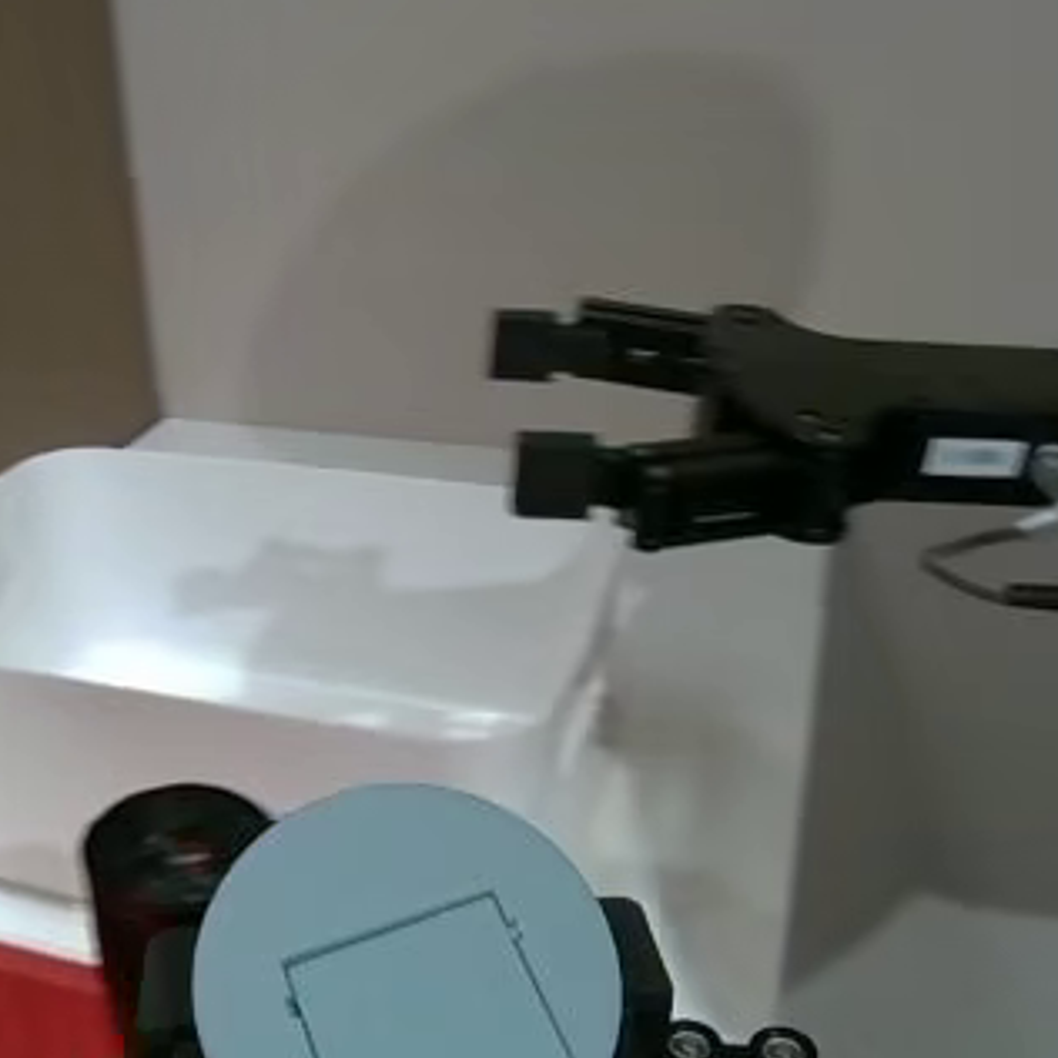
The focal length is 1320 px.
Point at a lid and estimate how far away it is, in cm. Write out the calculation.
Pixel: (410, 1006)
Edges: (192, 1012), (621, 1012)
Apparent size = 621 − 192 = 429 px
True size ≈ 5.1 cm
Distance from the camera = focal length × true size / apparent size = 1320 × 5.1 / 429 = 15.7 cm
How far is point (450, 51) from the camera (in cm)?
83.0
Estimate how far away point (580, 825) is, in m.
0.553
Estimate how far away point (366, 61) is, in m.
0.850
